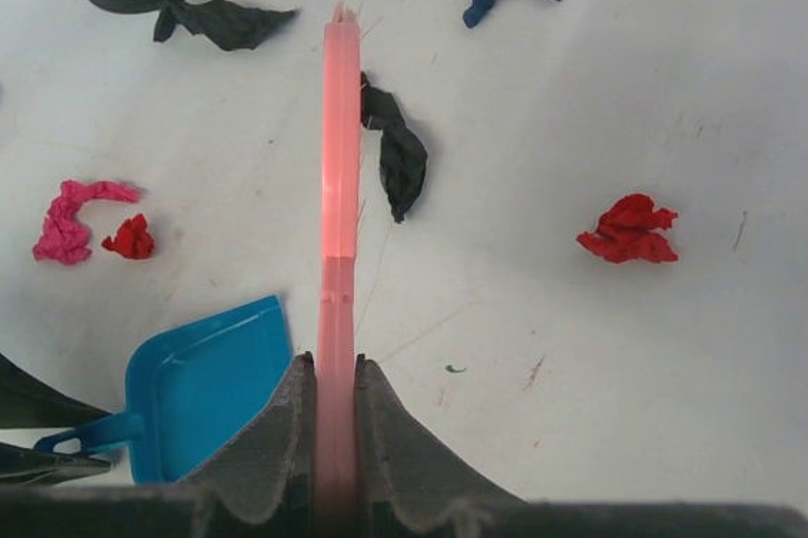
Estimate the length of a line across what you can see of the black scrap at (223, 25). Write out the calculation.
Physical size: about 4.1 cm
Edge pixels: (221, 48), (227, 2)
Apparent size = sqrt((227 - 221)^2 + (48 - 2)^2) = 46 px
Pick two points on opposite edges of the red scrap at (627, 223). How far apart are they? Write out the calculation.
Physical size: about 3.8 cm
Edge pixels: (627, 196), (627, 260)
Apparent size = 260 - 196 = 64 px
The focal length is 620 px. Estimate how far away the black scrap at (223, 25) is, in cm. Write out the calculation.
Distance from the camera = focal length * physical size / apparent size = 620 * 4.1 / 46 = 55.3 cm
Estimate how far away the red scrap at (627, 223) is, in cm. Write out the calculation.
Distance from the camera = focal length * physical size / apparent size = 620 * 3.8 / 64 = 36.8 cm
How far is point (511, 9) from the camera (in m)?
0.456
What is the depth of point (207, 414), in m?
0.410
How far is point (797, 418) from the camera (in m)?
0.304
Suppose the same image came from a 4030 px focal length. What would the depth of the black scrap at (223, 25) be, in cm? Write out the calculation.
Distance from the camera = focal length * physical size / apparent size = 4030 * 4.1 / 46 = 359.2 cm
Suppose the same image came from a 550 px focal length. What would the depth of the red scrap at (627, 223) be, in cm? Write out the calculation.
Distance from the camera = focal length * physical size / apparent size = 550 * 3.8 / 64 = 32.7 cm
